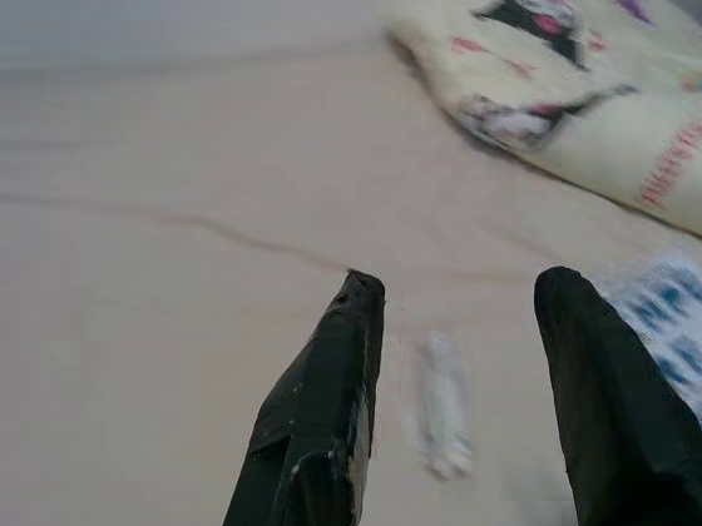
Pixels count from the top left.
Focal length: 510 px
Can you estimate how long the small white wrapper is? (in metres) -> 0.142
Grasp planning: width of the small white wrapper? (in metres) -> 0.046
distance camera the small white wrapper
(in metres) -> 0.471
